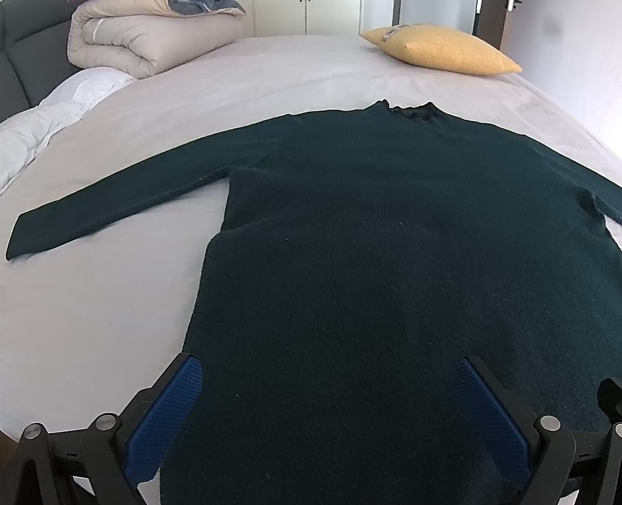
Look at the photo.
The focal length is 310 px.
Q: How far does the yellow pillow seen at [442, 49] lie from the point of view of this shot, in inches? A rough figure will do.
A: It's about 27 in away.
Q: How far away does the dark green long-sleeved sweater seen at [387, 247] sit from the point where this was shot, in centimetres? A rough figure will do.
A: Its depth is about 27 cm.
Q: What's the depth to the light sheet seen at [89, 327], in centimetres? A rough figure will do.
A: Roughly 24 cm.
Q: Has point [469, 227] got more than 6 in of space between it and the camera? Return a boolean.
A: true
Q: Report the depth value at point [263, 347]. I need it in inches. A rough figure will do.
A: Point [263, 347] sits about 8 in away.
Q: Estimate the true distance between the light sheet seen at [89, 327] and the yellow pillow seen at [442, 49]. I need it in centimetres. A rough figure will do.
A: Roughly 101 cm in a straight line.
